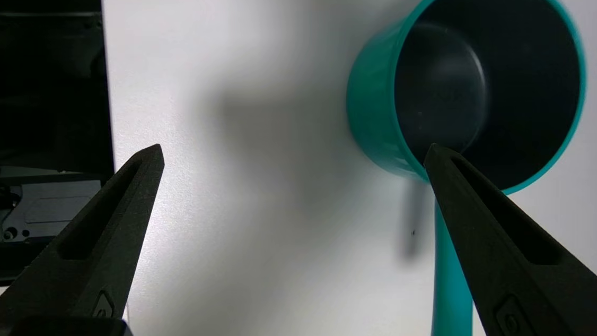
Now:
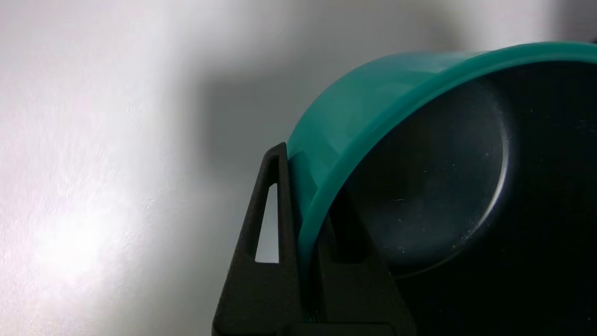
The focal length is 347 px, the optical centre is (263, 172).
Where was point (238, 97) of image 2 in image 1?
[370, 19]
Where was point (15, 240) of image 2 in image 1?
[179, 95]
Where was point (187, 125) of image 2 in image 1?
[327, 32]
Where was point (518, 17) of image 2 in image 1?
out of view
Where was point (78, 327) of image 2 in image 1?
[209, 183]
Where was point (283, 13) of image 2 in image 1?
out of view
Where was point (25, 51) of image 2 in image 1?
out of view
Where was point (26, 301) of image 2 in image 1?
[176, 149]
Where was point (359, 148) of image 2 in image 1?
on the gripper
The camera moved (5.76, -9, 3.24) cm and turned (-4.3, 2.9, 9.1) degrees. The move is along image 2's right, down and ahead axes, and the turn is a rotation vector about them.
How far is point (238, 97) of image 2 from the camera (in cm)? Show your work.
Same point in image 1: (370, 19)
Lens distortion: small
With the camera's turn undone = (370, 19) rotated by (4.3, -2.9, -9.1) degrees = (327, -25)
Shift in y = -25 − 97 = -122 px
Pixels from centre = -25 − 172 = -197 px
Depth = (focal length × move down − pixels from centre × move ahead) ÷ shift = (347 × (-9) − (-197) × 3.24) ÷ (-122) = (-3123 − (-638.28)) ÷ (-122) = -2484.72 ÷ (-122) = 20.4 cm
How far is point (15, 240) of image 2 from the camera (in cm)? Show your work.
Same point in image 1: (179, 95)
Lens distortion: small
With the camera's turn undone = (179, 95) rotated by (4.3, -2.9, -9.1) degrees = (145, 82)
Shift in y = 82 − 240 = -158 px
Pixels from centre = 82 − 172 = -90 px
Depth = (focal length × move down − pixels from centre × move ahead) ÷ shift = (347 × (-9) − (-90) × 3.24) ÷ (-158) = (-3123 − (-291.6)) ÷ (-158) = -2831.4 ÷ (-158) = 17.9 cm
